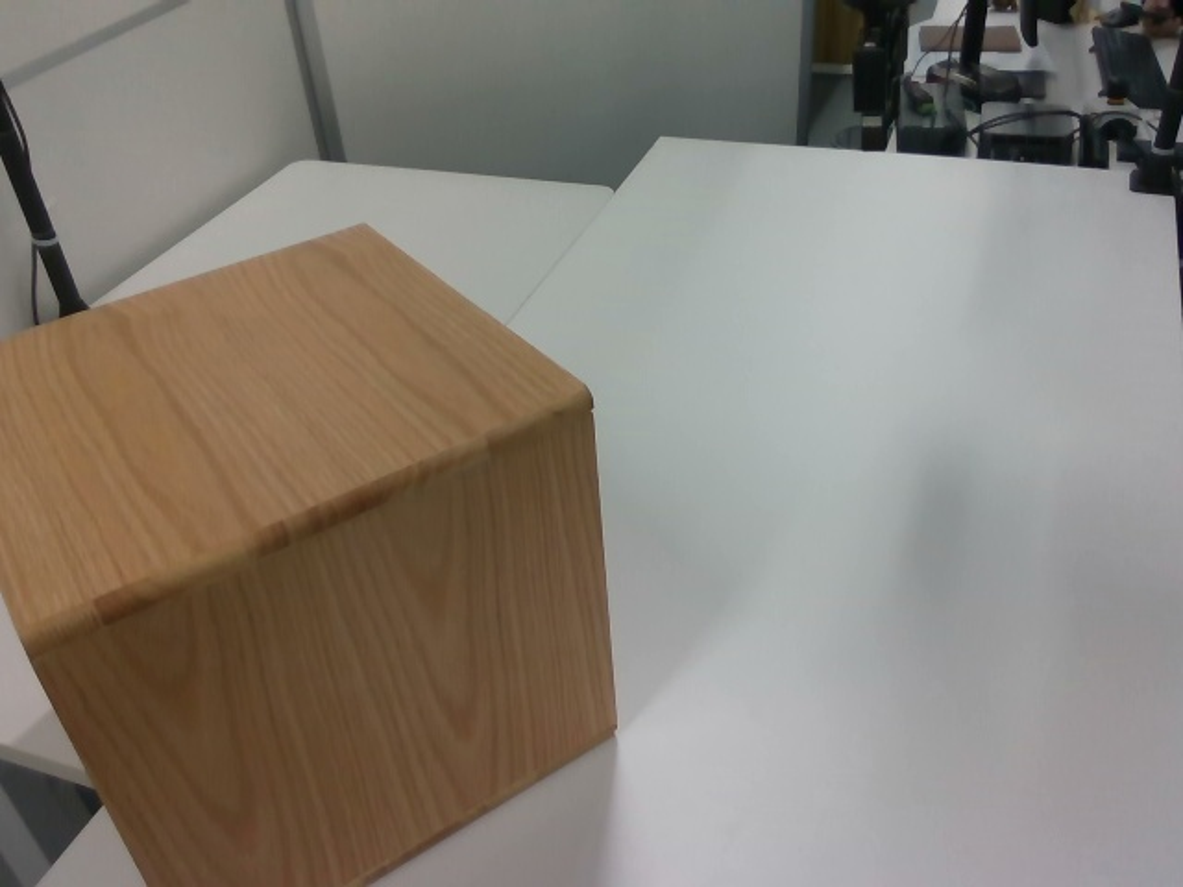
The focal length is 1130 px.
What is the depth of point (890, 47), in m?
0.958
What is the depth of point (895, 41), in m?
0.961
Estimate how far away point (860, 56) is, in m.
0.932
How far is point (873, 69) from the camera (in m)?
0.936
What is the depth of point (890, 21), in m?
0.943
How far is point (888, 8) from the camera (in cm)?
93.2
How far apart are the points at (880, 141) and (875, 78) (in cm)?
6.8
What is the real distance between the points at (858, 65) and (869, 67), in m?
0.009
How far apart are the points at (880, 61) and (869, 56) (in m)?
0.010
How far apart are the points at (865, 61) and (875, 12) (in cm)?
4.3
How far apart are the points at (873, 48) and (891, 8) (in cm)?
3.9
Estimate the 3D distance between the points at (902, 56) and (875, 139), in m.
0.084
